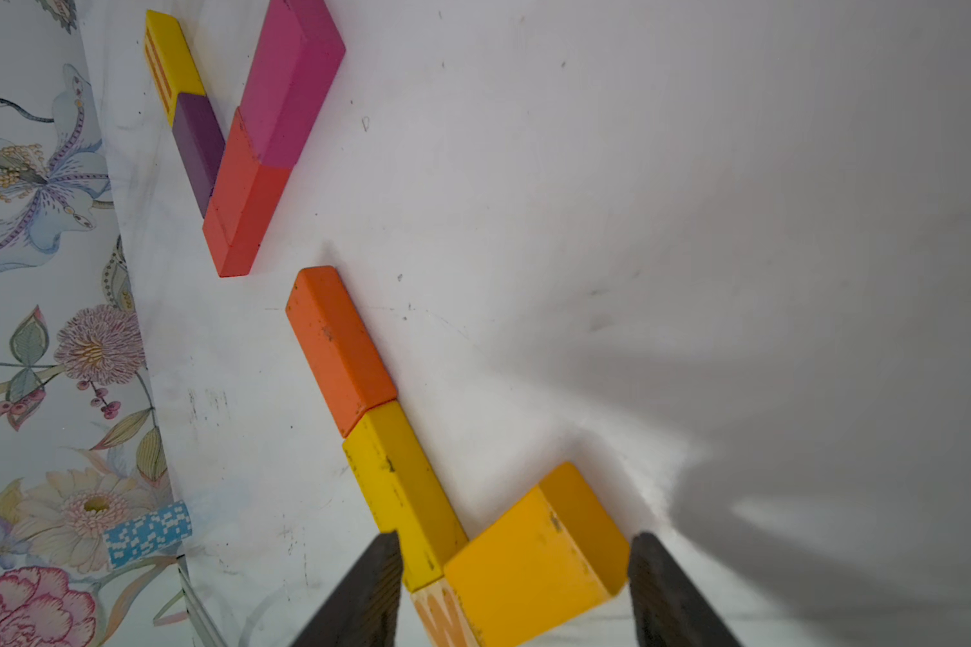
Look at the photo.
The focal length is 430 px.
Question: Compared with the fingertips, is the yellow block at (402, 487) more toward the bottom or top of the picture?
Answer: top

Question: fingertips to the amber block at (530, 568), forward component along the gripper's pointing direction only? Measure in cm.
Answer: approx. 1.1 cm

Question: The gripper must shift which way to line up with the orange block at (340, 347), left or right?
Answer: left

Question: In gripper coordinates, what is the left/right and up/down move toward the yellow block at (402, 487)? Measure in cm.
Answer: left 3.8 cm / down 2.7 cm

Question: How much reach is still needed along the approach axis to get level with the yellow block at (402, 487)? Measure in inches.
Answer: approx. 1.8 in

